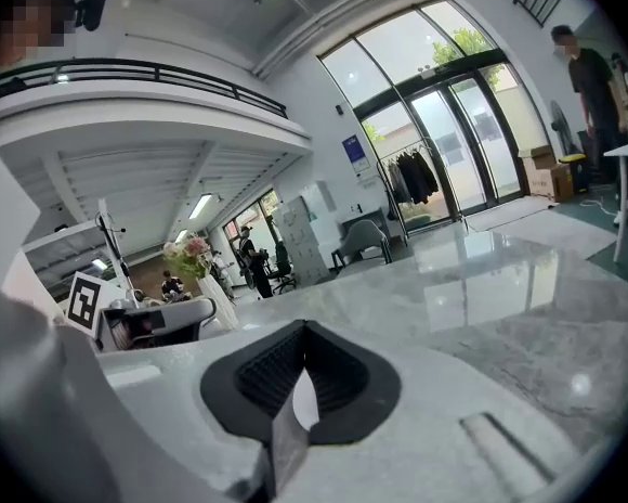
<question>Distance of point (x=337, y=108) from the lens?</question>
<answer>7.9 ft</answer>
<question>Estimate the real-world distance between point (x=261, y=98) and point (x=443, y=313).</question>
<answer>13.0 ft</answer>
<question>Report the depth value at point (x=291, y=243).</question>
<answer>11.6 ft</answer>
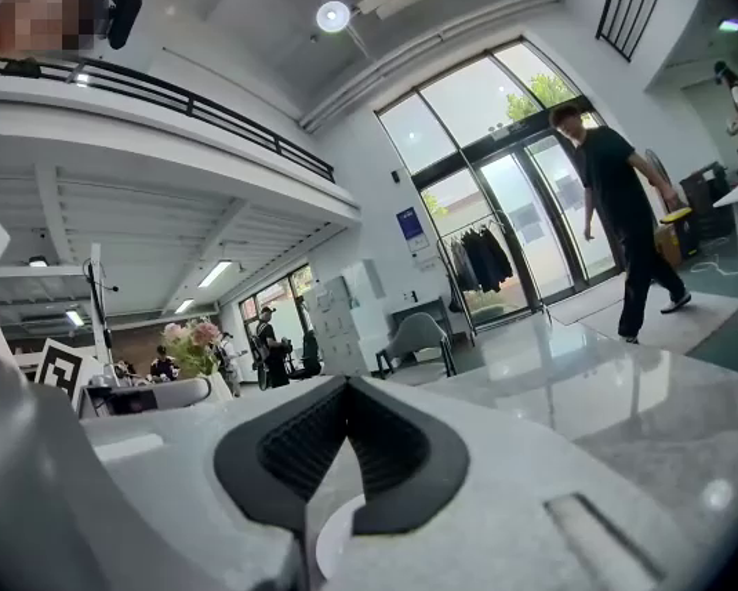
<question>Distance of point (x=215, y=133) from the lens?</question>
<answer>4.0 ft</answer>
<question>Estimate the real-world distance between point (x=377, y=130) and point (x=156, y=269).</question>
<answer>15.3 ft</answer>
<question>Report the depth value at point (x=188, y=136).</question>
<answer>3.4 ft</answer>
